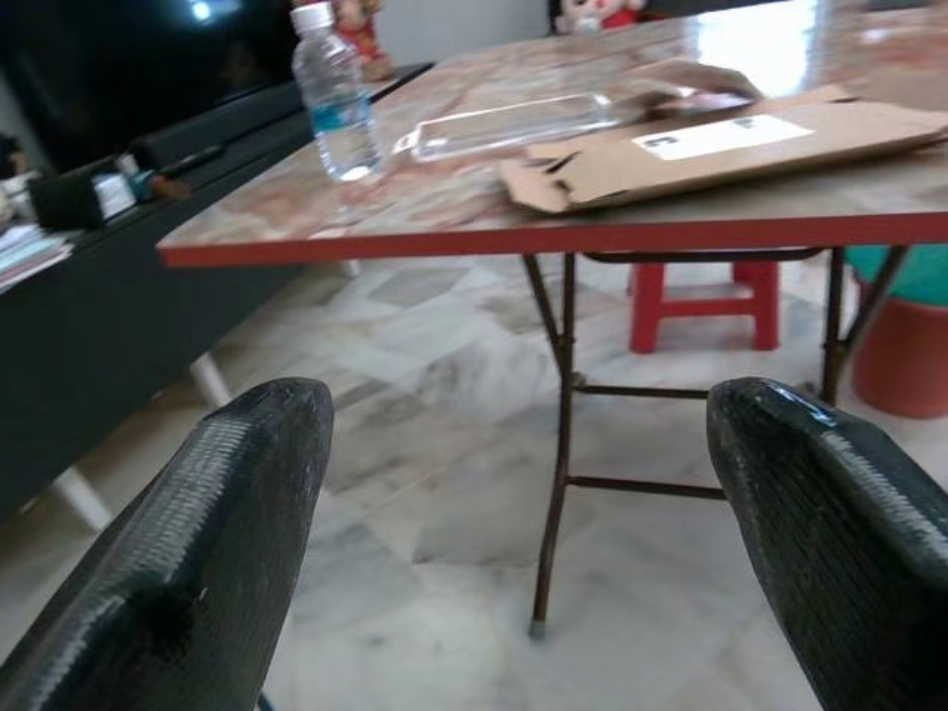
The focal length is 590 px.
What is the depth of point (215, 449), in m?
0.068
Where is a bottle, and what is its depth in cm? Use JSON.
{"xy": [328, 70], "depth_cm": 45.8}
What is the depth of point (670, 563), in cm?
89.4
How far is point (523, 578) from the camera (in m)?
0.916
